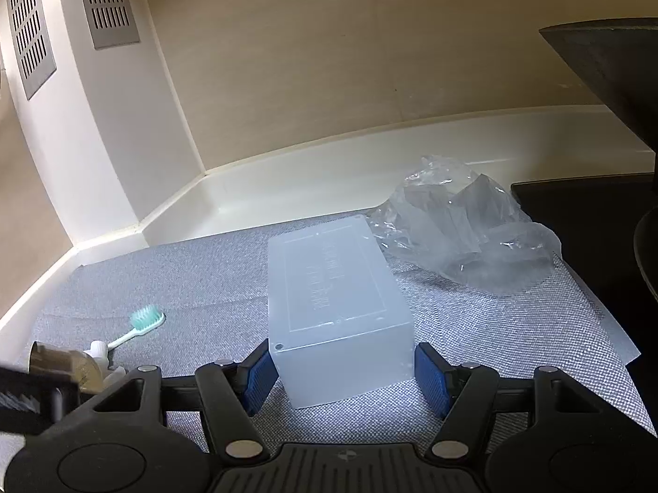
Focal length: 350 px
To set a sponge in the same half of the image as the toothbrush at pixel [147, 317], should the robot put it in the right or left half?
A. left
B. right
A
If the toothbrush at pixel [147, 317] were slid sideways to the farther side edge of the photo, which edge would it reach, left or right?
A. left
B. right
B
